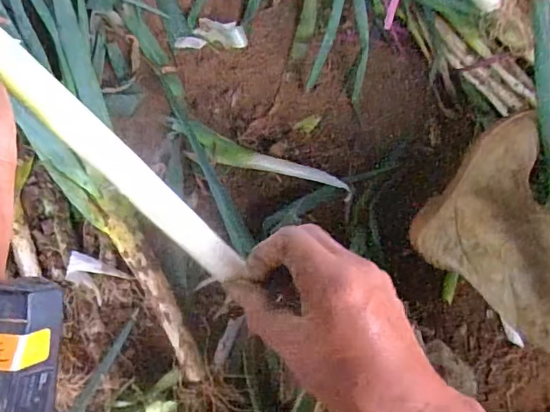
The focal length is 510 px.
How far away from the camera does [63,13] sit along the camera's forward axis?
0.82 m

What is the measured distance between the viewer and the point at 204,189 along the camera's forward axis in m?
0.78

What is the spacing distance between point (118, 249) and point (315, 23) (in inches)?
21.23

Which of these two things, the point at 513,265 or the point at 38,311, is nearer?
the point at 38,311

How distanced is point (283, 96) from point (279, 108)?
26mm

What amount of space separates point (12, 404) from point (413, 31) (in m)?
0.83

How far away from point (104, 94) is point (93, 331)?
0.37 m

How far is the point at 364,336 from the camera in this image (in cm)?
27.2

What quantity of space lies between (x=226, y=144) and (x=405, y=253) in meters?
0.32

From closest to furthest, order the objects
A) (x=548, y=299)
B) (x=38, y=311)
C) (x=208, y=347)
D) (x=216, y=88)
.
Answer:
(x=38, y=311)
(x=548, y=299)
(x=208, y=347)
(x=216, y=88)

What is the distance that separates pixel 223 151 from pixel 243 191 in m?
0.08

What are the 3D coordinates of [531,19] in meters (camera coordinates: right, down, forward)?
(0.309, -0.226, 0.632)

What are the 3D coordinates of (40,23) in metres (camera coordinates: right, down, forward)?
(-0.386, -0.300, 0.814)

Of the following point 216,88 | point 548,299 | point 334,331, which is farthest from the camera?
point 216,88

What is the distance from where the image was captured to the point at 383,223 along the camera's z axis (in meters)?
0.76

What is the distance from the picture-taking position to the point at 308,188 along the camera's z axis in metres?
0.80

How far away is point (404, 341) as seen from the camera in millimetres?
285

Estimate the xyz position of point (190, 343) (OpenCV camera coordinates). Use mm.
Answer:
(-113, 183, 671)

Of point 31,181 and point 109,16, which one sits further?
point 109,16

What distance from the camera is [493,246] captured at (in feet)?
2.08

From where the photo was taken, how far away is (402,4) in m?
0.84

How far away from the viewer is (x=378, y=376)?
268 mm

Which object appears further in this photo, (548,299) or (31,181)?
(31,181)
